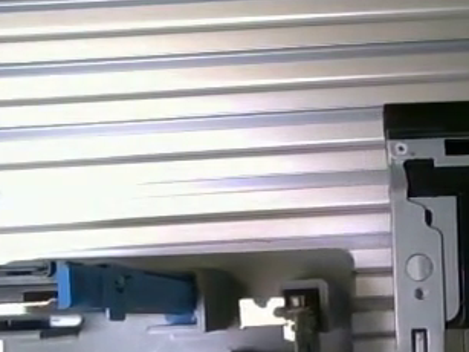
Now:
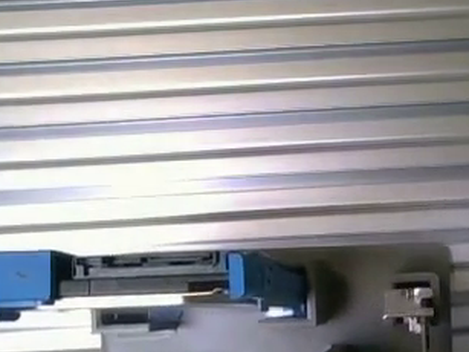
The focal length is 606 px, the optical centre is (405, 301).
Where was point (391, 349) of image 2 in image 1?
out of view
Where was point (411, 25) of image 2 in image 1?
[312, 30]
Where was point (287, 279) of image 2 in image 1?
[166, 286]
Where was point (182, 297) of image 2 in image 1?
[24, 307]
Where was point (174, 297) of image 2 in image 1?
[15, 307]
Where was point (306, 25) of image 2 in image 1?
[207, 30]
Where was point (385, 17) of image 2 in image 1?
[286, 22]
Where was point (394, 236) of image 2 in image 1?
[296, 242]
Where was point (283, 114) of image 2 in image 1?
[184, 120]
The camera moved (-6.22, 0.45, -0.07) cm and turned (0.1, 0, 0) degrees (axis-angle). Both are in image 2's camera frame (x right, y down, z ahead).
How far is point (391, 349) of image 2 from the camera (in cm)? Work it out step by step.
Match in image 1: out of view, so can't triangulate
Depth by eye ~ 37.4 cm
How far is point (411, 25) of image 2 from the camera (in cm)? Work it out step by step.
Match in image 1: (312, 30)
Lens distortion: small
With the camera's turn undone = (312, 30) rotated by (-0.1, 0, 0) degrees = (312, 31)
Shift in x = 312 - 411 = -99 px
Pixels from centre = 312 - 405 = -93 px
Depth = (focal length * move right - pixels from centre * move ahead) / shift = (606 * (-6.22) - (-93) * (-0.07)) / (-99) = (-3769.32 - 6.51) / (-99) = -3775.83 / (-99) = 38.1 cm
